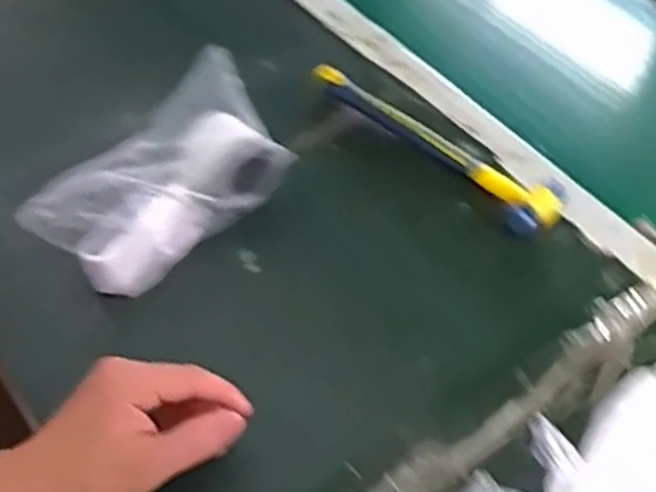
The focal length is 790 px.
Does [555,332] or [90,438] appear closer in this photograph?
[90,438]

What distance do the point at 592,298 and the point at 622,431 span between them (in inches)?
5.79

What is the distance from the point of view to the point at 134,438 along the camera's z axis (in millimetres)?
451

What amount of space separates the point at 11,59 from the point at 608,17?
1.350m

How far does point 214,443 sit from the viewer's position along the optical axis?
1.510 feet

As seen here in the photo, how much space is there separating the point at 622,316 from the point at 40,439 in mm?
387

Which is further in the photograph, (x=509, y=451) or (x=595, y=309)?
(x=595, y=309)

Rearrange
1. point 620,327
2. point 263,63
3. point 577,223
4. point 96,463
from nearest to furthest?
1. point 96,463
2. point 620,327
3. point 577,223
4. point 263,63

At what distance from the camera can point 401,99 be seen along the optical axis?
730mm

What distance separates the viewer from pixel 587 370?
518 millimetres

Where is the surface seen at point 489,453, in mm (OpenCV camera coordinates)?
(102, 131, 485)

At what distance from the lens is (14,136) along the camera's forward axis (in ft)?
5.668

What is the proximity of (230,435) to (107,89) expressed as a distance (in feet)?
3.840

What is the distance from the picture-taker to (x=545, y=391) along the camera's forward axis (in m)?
0.511

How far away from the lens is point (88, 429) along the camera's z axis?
1.468ft

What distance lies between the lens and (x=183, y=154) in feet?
1.970

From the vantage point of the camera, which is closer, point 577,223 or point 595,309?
point 595,309

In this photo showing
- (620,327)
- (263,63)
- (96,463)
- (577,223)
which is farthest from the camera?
(263,63)

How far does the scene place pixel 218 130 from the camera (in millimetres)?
607

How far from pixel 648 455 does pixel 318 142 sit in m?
0.386

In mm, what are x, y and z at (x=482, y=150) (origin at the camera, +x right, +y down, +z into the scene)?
(136, -83, 682)

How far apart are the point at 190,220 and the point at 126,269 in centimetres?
5.6

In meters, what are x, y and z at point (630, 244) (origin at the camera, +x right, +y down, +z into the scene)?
(0.236, -0.001, 0.594)
